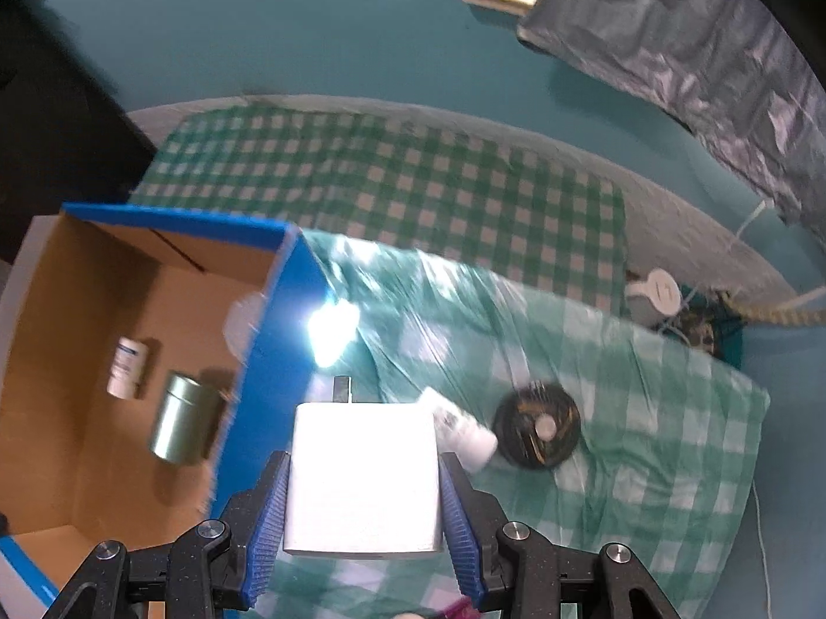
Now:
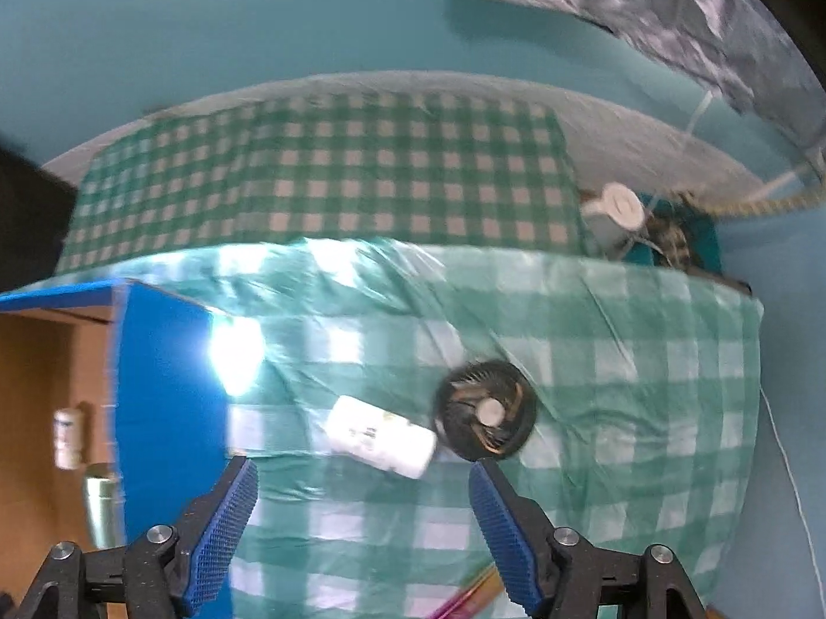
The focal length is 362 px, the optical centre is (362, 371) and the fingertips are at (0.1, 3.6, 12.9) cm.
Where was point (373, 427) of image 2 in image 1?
[452, 417]
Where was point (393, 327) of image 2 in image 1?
[476, 342]
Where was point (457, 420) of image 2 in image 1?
[517, 429]
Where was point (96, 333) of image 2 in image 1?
[186, 278]
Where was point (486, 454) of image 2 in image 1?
[533, 463]
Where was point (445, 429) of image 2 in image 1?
[505, 435]
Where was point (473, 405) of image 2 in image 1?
[533, 418]
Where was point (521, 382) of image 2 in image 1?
[572, 409]
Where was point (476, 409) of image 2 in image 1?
[535, 423]
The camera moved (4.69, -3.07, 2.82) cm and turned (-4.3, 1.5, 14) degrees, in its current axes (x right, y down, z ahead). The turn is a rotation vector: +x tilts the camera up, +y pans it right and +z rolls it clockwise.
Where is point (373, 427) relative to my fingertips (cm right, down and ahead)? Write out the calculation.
Match in image 1: (452, 417)
Lens distortion: small
Corrected for the turn = (452, 417) rotated by (4.3, -1.5, -14) degrees = (447, 368)
Shift in x = 447 - 373 = 74 px
Pixels from centre = 447 - 362 = 85 px
Depth = (focal length * move right - pixels from centre * move ahead) / shift = (362 * 4.69 - 85 * 2.82) / 74 = (1697.78 - 239.7) / 74 = 1458.08 / 74 = 19.7 cm
Right of the camera = (x - centre x) * depth / focal length = (373 - 362) * 19.7 / 362 = 0.6 cm
Down from the camera = (y - centre y) * depth / focal length = (427 - 371) * 19.7 / 362 = 3.0 cm
Offset = (right, down, depth) - fingertips = (0.6, 3.0, 19.7) - (0.1, 3.6, 12.9) = (0.5, -0.6, 6.8) cm
Between the fingers? no
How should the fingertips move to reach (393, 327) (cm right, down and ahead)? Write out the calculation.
Match in image 1: (476, 342)
Lens distortion: too large to triangulate
Depth by eye ~ 22.2 cm
Right of the camera = (x - centre x) * depth / focal length = (393 - 362) * 22.2 / 362 = 1.9 cm
Down from the camera = (y - centre y) * depth / focal length = (327 - 371) * 22.2 / 362 = -2.7 cm
Offset = (right, down, depth) - fingertips = (1.9, -2.7, 22.2) - (0.1, 3.6, 12.9) = (1.8, -6.3, 9.3) cm
Between the fingers? no
